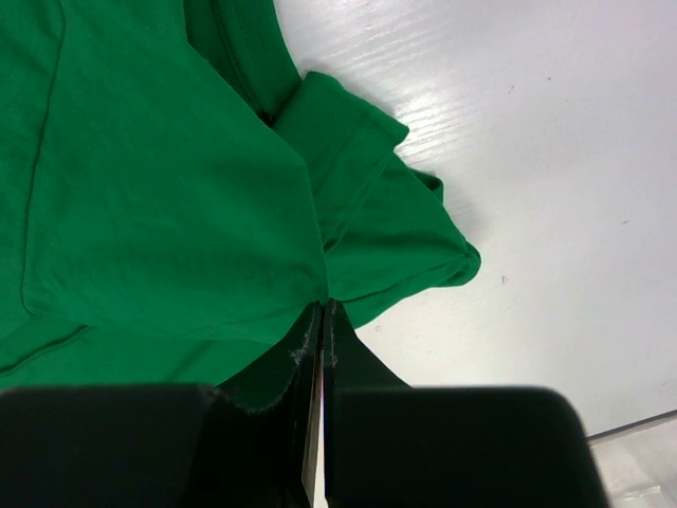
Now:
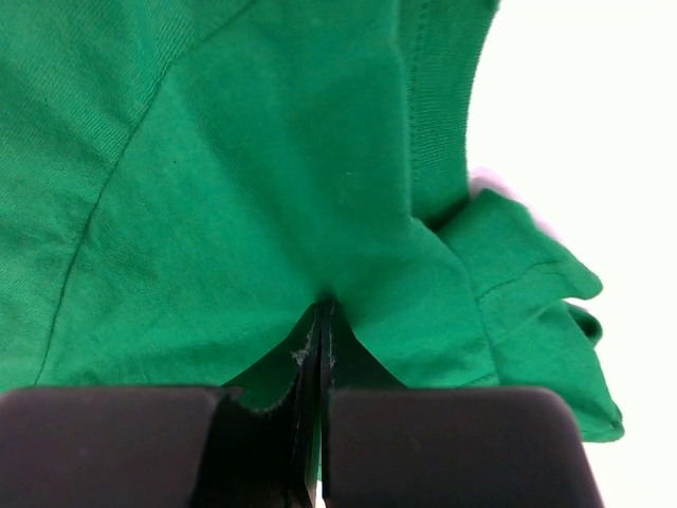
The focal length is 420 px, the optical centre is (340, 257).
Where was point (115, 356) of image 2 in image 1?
[77, 245]
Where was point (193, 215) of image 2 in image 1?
[113, 114]
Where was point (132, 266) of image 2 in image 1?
[78, 160]
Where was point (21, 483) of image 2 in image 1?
on the gripper
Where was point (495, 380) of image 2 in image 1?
[368, 233]
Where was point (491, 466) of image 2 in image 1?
on the gripper
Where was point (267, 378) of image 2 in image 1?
on the gripper
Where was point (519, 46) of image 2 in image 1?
out of view
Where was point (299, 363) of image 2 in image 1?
on the gripper
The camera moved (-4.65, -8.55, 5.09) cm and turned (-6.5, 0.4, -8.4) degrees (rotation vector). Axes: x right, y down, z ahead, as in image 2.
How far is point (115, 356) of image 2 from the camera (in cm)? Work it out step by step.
Match in image 1: (77, 245)
Lens distortion: small
Without the rotation = (77, 245) rotated by (6.5, -0.4, 8.4) degrees = (77, 157)
Shift in y = 157 - 356 = -199 px
Pixels from centre = 157 - 257 = -100 px
Depth = (focal length × move down - pixels from centre × move ahead) / shift = (420 × (-8.55) - (-100) × 5.09) / (-199) = (-3591 - (-509)) / (-199) = -3082 / (-199) = 15.5 cm
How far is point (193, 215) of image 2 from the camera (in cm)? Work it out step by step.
Match in image 1: (113, 114)
Lens distortion: small
Without the rotation = (113, 114) rotated by (6.5, -0.4, 8.4) degrees = (126, 24)
Shift in y = 24 - 215 = -191 px
Pixels from centre = 24 - 257 = -233 px
Depth = (focal length × move down - pixels from centre × move ahead) / shift = (420 × (-8.55) - (-233) × 5.09) / (-191) = (-3591 - (-1185.97)) / (-191) = -2405.03 / (-191) = 12.6 cm
